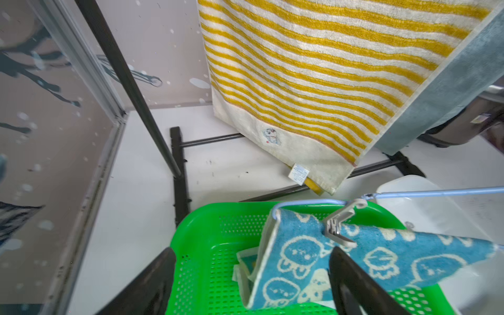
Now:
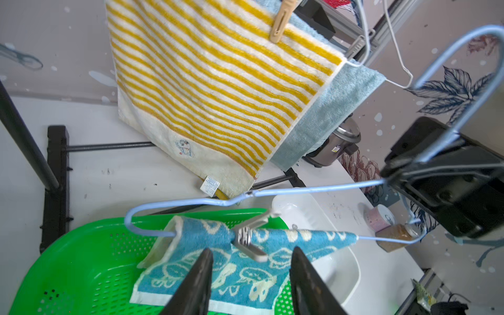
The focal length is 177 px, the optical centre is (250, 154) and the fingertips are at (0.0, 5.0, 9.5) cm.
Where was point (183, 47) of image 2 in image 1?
[268, 28]
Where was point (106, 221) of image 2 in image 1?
[216, 205]
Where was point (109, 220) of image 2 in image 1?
[218, 204]
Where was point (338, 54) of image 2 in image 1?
out of view
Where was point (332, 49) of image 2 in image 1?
out of view
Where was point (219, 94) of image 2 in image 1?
[310, 72]
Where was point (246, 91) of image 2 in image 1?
[344, 60]
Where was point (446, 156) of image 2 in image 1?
out of view
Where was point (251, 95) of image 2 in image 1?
[351, 64]
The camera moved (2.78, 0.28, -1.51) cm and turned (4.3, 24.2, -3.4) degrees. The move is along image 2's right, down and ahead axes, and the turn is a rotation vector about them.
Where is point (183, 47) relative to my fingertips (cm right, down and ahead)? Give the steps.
Same point in image 1: (268, 28)
Lens distortion: small
Without the rotation = (268, 28) rotated by (-4.3, -24.2, 3.4) degrees = (199, 42)
Disparity in x = 199 - 183 = 16 px
Pixels from centre = 199 - 250 = -51 px
Depth = (focal length * move right - pixels from centre * move ahead) / disparity = (177 * 2.78 - (-51) * (-1.51)) / 16 = (492.06 - 77.01) / 16 = 415.05 / 16 = 25.9 cm
Right of the camera ≈ -9.9 cm
Down from the camera ≈ -14.6 cm
Offset = (right, down, depth) - fingertips = (-9.9, -14.6, 25.9) - (0.0, 5.0, 9.5) = (-9.9, -19.6, 16.4) cm
Between the fingers? no
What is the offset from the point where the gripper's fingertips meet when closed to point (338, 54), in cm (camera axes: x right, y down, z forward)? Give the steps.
Same point in image 1: out of view, so can't triangulate
Depth ≈ 22.6 cm
Right of the camera ≈ 11.1 cm
Down from the camera ≈ -11.9 cm
Offset = (right, down, depth) - fingertips = (11.1, -11.9, 22.6) - (0.0, 5.0, 9.5) = (11.1, -16.9, 13.1) cm
Between the fingers? no
